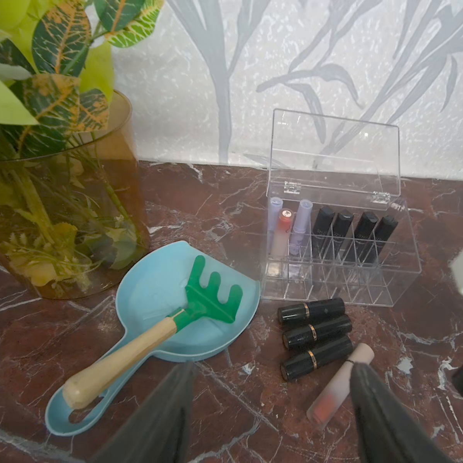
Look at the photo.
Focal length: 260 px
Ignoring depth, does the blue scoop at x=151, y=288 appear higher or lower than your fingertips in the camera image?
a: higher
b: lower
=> a
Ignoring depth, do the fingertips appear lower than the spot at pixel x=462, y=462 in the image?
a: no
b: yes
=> a
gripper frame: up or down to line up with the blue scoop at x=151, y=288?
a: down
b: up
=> a
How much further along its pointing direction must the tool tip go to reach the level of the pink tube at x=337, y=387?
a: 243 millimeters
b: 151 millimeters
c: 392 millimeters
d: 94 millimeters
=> d
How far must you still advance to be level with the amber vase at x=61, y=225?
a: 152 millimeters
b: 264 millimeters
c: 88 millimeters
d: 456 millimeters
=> a
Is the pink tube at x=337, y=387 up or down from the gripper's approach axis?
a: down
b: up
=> a
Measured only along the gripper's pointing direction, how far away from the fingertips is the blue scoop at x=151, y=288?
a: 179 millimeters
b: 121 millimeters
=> a
